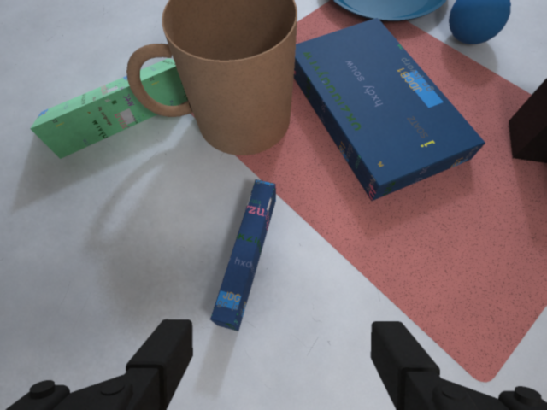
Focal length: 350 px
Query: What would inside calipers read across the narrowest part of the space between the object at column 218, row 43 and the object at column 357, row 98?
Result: Around 2.0 centimeters
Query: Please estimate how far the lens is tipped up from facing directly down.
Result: Around 26 deg
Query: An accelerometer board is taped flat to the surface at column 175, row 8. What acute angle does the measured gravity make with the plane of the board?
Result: Around 0 deg
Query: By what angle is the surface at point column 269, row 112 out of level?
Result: Around 89 deg
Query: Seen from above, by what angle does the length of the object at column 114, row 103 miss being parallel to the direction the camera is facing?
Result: Around 61 deg
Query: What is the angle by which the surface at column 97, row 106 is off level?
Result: Around 89 deg
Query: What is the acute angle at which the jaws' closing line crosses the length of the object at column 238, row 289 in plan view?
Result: Around 76 deg
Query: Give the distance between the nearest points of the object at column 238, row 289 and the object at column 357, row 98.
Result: Around 7.6 centimeters
